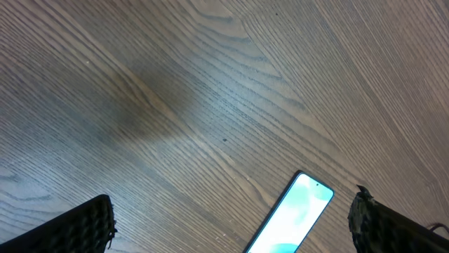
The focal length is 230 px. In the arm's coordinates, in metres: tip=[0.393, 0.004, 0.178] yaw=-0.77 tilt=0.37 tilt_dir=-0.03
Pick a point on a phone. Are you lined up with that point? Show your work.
Phone: at (303, 201)
Where the gripper would land: (181, 122)
Offset right in the picture: about 0.173 m
Offset up in the picture: about -0.122 m
Picture right, in the arm's axes = (cos(yaw), sin(yaw)) = (cos(-0.77), sin(-0.77)) = (0.718, -0.696)
Picture up, in the arm's axes = (-sin(yaw), cos(yaw)) = (0.696, 0.718)
Move = offset right * picture right + offset up * picture up = 0.173 * (0.718, -0.696) + (-0.122) * (0.696, 0.718) = (0.039, -0.208) m
Target = tip + move = (0.393, 0.004) + (0.039, -0.208) = (0.432, -0.204) m
Length of the move = sqrt(0.039^2 + (-0.208)^2) = 0.212 m
Lined up (within 0.02 m)? 0.212 >= 0.02, so no
